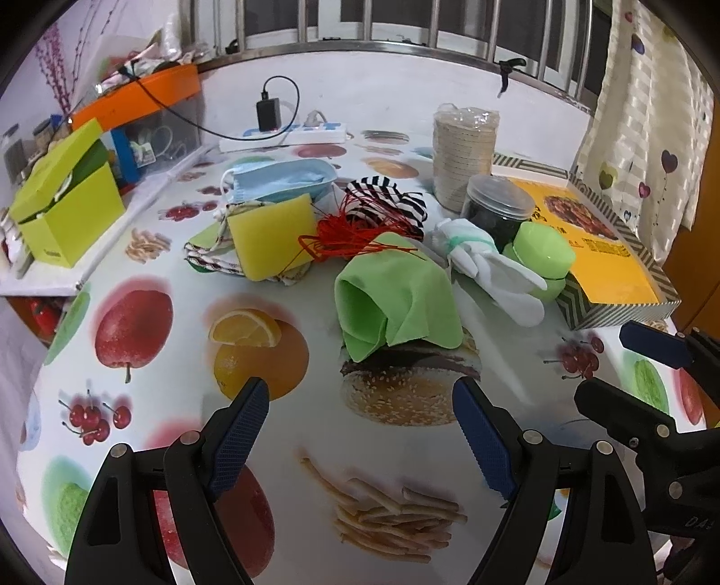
How far is the yellow sponge from me, looking through this camera? I need it in cm. Leave out the unit. -> 17.4
Find which of the spot at pixel (182,263) and the spot at pixel (469,339) lies farther from the camera. -> spot at pixel (182,263)
Does this frame include the green cloth? Reply YES or NO. -> YES
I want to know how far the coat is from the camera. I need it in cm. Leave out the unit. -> not in frame
Need the farther of the spot at pixel (361,279) and the spot at pixel (163,304) from the camera. -> spot at pixel (163,304)
Distance, the spot at pixel (296,228) to the power strip at (293,133)? I need it in cm. Leave out the unit. -> 38.2
So how far away from us is the blue face mask in this picture? I need it in cm. Leave out the unit. -> 20.3
